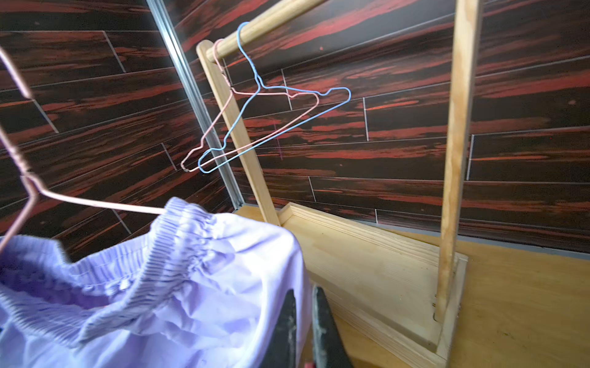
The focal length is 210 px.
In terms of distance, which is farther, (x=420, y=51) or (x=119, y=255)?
(x=420, y=51)

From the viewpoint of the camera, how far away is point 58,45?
1.835 feet

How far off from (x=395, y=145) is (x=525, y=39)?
10.70 inches

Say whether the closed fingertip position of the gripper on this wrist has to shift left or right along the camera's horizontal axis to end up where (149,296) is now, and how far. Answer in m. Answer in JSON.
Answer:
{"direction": "left", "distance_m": 0.112}

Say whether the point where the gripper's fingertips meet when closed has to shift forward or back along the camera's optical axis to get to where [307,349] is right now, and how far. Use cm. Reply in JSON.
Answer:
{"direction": "back", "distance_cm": 3.2}

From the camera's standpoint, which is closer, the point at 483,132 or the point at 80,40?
the point at 483,132

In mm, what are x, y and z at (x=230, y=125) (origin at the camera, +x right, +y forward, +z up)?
(-193, 577, 150)

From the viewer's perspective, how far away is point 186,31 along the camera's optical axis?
72.8 centimetres

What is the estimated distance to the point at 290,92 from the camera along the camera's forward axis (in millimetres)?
625

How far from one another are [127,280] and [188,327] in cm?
8.3

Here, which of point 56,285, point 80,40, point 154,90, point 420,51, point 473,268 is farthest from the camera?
point 154,90

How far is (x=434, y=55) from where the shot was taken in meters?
0.42

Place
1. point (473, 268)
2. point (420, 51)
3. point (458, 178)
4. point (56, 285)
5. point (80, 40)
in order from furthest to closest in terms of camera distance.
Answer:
point (80, 40) > point (473, 268) > point (420, 51) > point (458, 178) > point (56, 285)

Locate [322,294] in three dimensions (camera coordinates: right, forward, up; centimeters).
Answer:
(1.0, 8.5, -4.3)

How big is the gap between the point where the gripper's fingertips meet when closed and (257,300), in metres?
0.10

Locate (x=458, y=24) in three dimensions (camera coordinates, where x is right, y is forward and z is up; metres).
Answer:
(0.155, 0.200, 0.143)

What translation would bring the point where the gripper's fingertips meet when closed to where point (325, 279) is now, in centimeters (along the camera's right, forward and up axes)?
(7.0, 44.7, -18.8)

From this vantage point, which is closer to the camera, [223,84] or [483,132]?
[483,132]

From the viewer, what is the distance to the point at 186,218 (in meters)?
0.16

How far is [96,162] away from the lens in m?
0.63

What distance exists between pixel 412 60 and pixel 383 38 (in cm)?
7.8

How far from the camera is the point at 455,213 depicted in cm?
28.6

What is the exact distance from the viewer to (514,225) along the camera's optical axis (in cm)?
49.0

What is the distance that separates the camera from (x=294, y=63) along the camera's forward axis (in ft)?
1.90

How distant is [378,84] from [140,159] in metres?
0.80

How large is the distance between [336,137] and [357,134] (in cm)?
6.5

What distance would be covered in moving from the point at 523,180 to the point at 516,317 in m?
0.26
